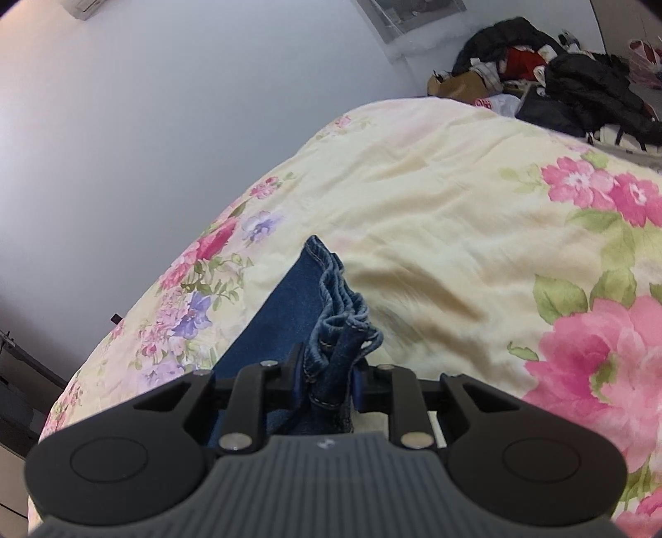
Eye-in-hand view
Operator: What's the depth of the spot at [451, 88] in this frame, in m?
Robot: 1.43
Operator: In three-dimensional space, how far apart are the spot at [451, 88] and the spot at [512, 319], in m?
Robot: 1.75
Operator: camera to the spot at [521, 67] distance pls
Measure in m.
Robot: 1.21
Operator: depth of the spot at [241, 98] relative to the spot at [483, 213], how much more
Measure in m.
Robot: 1.17
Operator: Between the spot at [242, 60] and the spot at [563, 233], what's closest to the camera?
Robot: spot at [563, 233]
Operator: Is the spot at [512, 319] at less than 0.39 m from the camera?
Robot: yes
